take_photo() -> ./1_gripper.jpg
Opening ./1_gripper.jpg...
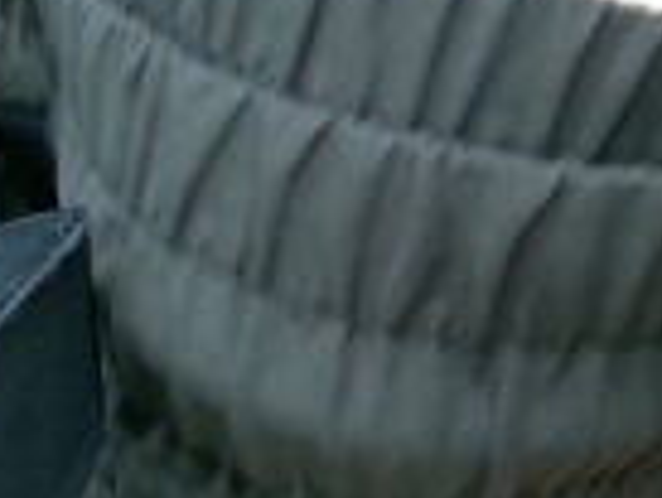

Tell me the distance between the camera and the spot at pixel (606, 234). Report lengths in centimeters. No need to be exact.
About 9 centimetres
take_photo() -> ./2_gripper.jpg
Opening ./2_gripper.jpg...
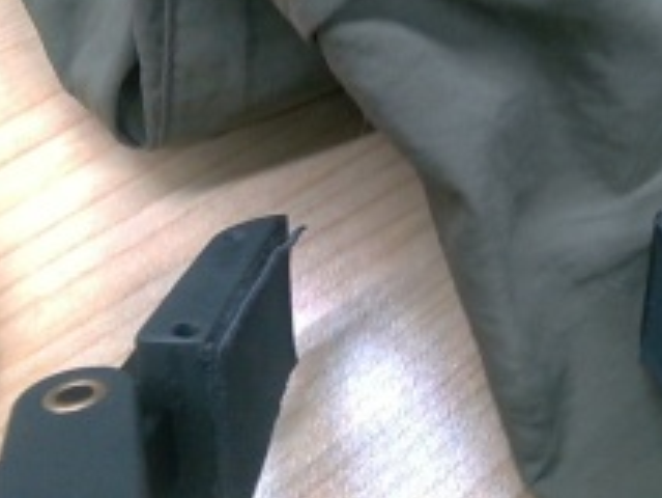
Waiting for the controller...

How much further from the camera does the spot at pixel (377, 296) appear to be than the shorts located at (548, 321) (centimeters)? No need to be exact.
About 3 centimetres
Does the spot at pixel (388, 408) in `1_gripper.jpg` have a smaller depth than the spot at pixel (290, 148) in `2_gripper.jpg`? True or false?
True
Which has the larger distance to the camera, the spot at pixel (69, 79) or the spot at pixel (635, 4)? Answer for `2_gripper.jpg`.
The spot at pixel (69, 79)
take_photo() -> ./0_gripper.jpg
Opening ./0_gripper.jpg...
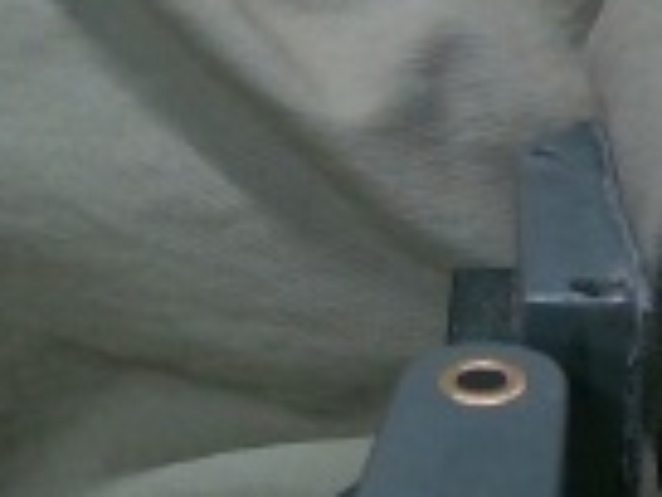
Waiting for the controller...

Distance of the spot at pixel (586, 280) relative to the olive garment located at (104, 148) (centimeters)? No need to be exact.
About 7 centimetres
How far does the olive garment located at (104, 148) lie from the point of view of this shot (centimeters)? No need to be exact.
About 13 centimetres
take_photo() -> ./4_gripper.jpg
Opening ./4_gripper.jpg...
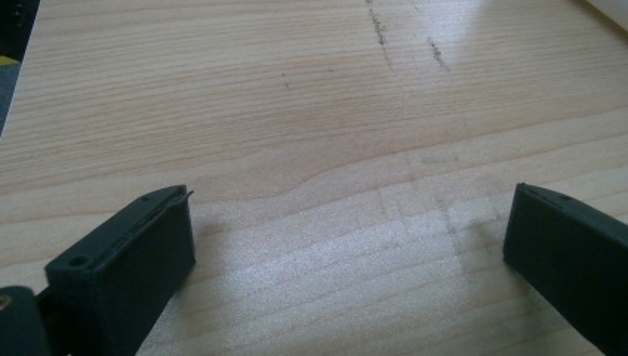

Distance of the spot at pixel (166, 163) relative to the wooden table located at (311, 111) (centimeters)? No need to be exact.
About 6 centimetres
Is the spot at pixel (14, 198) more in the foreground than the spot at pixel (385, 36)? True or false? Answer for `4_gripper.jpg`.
True
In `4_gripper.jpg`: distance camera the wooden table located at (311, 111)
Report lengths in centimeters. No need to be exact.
About 12 centimetres
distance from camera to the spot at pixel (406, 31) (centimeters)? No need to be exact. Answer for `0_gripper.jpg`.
About 11 centimetres
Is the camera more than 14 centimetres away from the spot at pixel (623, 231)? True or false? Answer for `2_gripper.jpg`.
False
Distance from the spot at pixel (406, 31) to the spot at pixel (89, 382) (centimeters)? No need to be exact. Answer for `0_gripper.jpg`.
About 6 centimetres
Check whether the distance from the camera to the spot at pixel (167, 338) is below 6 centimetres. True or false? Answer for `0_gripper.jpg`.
False
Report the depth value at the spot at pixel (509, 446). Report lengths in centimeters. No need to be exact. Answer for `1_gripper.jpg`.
About 9 centimetres
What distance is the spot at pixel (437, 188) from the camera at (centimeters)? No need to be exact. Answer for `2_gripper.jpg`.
About 10 centimetres
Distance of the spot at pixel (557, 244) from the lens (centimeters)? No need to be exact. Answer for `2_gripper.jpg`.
About 10 centimetres
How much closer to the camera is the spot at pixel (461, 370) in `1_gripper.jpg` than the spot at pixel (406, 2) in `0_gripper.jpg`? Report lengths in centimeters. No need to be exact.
2 centimetres
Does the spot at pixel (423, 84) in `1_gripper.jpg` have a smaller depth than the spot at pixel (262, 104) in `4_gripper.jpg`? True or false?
True
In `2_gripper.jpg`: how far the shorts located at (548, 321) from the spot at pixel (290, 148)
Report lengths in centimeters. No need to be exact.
About 7 centimetres
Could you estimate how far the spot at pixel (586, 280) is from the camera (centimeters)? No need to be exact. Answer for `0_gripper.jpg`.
About 8 centimetres
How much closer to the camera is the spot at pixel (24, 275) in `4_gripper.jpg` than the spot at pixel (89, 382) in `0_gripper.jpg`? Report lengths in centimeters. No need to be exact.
5 centimetres
